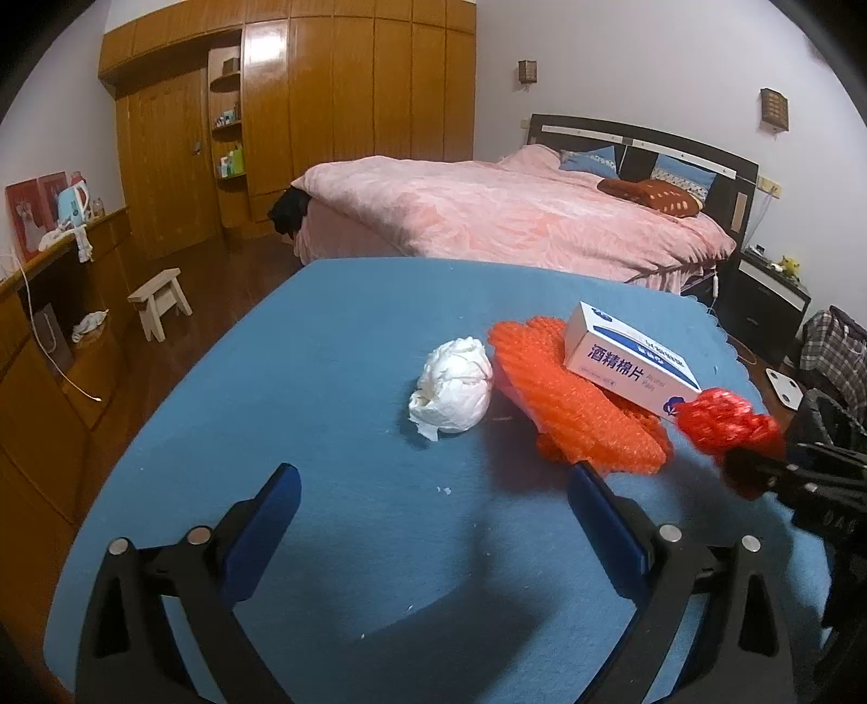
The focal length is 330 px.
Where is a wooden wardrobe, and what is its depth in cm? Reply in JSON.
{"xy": [325, 108], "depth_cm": 204.7}
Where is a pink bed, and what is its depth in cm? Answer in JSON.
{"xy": [515, 216], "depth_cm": 59.0}
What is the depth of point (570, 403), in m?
0.162
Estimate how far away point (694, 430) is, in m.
0.145
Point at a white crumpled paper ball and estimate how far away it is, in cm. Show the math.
Pixel: (454, 386)
Opposite edges: (432, 441), (476, 338)
Size in pixels = √((476 - 432)² + (441 - 338)²) = 112 px
Physical size ≈ 6.5 cm
Distance from the camera = focal length × physical size / size in pixels = 330 × 6.5 / 112 = 19.2 cm
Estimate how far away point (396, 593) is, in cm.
12.7
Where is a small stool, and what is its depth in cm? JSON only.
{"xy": [160, 300], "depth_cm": 118.6}
